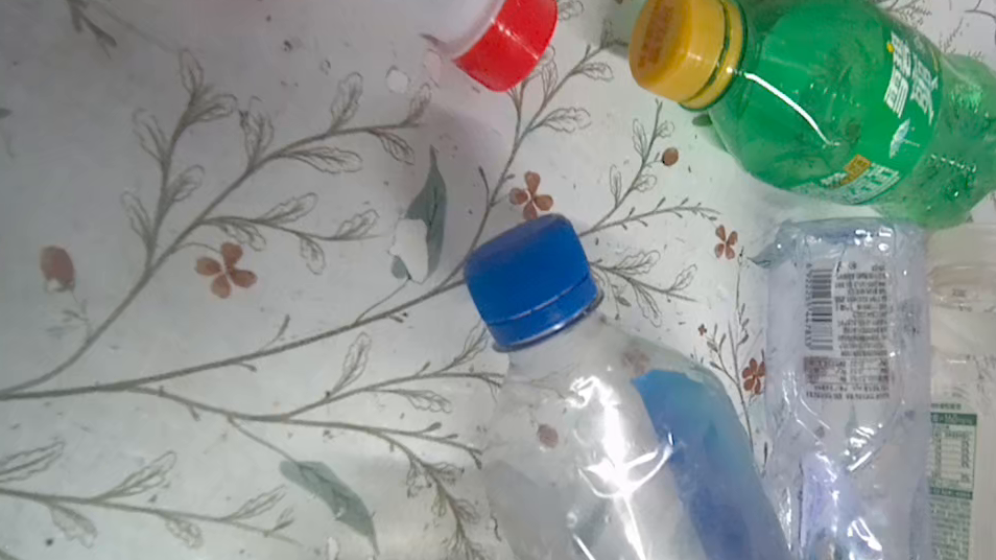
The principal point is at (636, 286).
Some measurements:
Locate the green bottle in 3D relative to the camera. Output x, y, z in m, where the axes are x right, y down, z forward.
(0.076, -0.051, 0.212)
